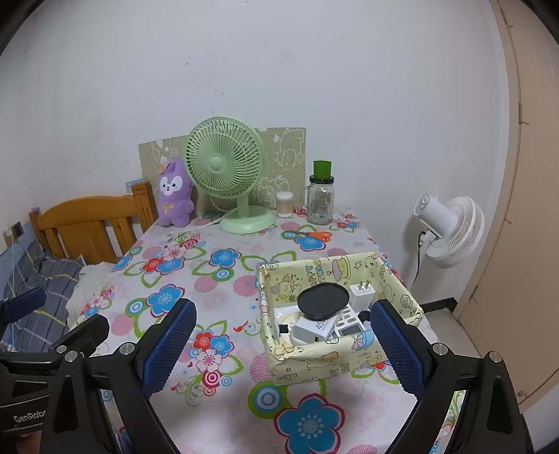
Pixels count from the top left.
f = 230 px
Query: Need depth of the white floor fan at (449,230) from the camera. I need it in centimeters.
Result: 62.4 cm.
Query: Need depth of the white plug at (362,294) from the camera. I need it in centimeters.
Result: 32.8 cm.
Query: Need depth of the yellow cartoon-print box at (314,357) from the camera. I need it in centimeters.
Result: 20.0 cm.
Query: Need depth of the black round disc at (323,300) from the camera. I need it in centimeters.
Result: 27.8 cm.
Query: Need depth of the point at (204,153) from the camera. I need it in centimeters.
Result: 50.0 cm.
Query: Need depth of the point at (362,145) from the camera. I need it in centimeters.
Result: 70.1 cm.
